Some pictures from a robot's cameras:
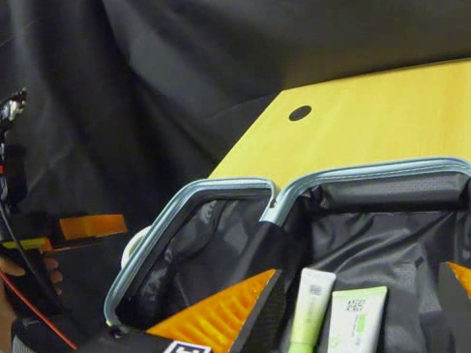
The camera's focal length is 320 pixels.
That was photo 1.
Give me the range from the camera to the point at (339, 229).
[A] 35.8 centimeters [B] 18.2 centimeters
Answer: A
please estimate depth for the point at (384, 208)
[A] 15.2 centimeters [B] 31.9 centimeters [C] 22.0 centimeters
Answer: B
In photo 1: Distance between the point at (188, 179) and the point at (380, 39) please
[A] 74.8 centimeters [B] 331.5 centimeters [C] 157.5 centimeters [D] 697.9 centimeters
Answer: A
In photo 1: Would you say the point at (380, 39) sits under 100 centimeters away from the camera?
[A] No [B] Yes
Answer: B
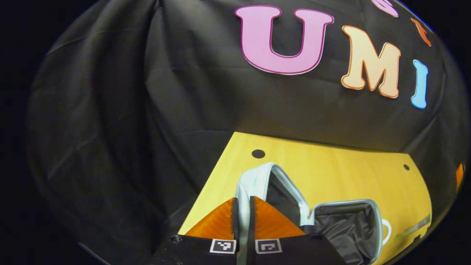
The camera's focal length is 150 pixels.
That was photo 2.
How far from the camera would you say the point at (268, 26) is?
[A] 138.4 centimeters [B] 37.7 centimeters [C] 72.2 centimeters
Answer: B
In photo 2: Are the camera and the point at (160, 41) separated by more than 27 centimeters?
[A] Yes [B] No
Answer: A
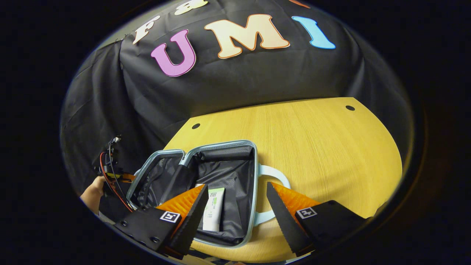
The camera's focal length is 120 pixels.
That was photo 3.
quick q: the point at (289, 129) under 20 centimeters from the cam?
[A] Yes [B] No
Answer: B
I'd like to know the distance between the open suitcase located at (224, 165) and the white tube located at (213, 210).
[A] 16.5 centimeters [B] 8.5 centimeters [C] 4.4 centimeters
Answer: A
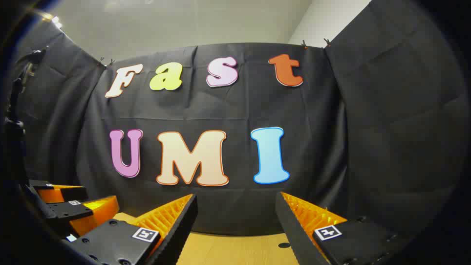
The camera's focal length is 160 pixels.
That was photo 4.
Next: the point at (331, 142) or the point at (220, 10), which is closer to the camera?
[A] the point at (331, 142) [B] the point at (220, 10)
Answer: A
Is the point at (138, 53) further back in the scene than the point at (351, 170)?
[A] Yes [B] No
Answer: A
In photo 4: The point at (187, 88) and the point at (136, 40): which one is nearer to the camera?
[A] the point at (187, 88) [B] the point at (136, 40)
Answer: A
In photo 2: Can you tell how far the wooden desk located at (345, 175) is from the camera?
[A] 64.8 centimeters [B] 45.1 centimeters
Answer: B
